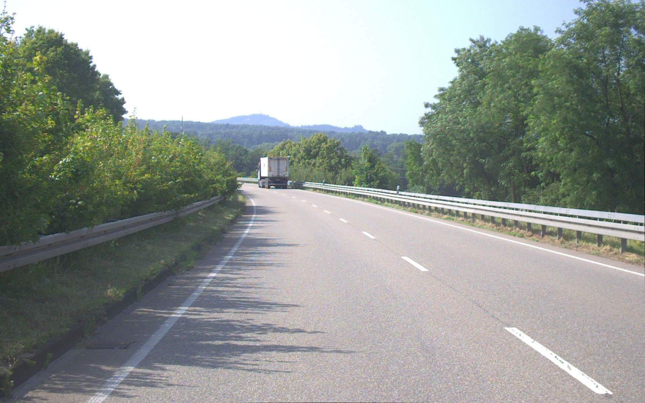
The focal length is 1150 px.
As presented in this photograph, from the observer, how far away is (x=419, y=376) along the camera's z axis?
9418 mm

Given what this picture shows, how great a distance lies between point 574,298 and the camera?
15.9 metres

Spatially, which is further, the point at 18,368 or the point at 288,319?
the point at 288,319

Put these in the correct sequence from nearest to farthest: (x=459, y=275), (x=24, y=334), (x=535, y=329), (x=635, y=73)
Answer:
(x=24, y=334), (x=535, y=329), (x=459, y=275), (x=635, y=73)

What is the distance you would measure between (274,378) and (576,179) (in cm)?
6504

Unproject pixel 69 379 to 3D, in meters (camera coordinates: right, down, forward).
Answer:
(-1.98, 1.43, 9.08)

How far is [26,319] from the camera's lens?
429 inches

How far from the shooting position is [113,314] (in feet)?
39.6

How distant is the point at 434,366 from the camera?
9873mm

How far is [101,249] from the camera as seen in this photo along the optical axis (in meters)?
17.3

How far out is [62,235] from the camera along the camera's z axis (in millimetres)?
14604

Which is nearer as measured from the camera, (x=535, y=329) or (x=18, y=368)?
(x=18, y=368)

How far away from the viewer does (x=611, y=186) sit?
234 ft

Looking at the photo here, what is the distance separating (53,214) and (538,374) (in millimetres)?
6109

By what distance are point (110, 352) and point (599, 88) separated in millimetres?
63429

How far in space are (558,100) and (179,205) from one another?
50.8 metres

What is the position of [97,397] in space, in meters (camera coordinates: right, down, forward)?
(-1.60, 1.43, 8.26)

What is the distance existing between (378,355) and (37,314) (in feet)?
11.1

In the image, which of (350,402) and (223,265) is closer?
(350,402)

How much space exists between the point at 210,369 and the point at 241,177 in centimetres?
4146

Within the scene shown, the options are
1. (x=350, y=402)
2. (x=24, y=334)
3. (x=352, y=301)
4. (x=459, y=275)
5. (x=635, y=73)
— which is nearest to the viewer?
(x=350, y=402)

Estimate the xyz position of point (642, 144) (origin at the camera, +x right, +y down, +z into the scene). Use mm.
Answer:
(21145, -3420, 75633)

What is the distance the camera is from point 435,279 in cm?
1890
